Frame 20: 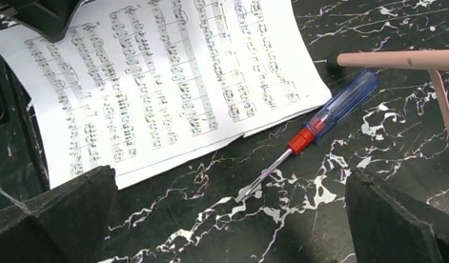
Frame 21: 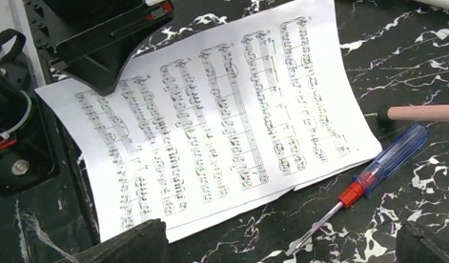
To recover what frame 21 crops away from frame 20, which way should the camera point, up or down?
down

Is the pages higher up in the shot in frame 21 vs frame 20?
no

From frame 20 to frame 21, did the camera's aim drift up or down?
up

